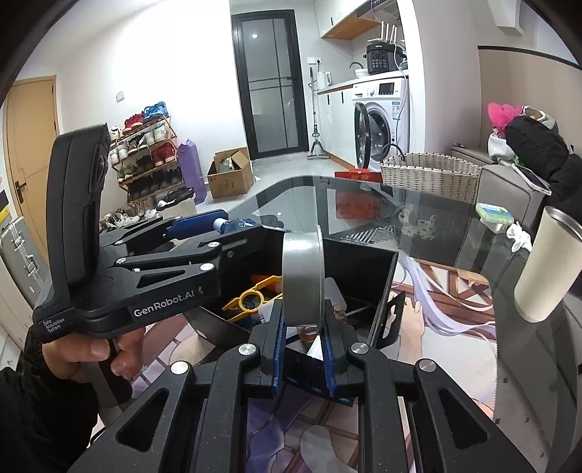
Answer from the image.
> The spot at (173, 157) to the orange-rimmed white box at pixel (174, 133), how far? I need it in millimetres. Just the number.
not in view
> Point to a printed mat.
(447, 309)
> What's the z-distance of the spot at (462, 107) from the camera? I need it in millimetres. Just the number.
809
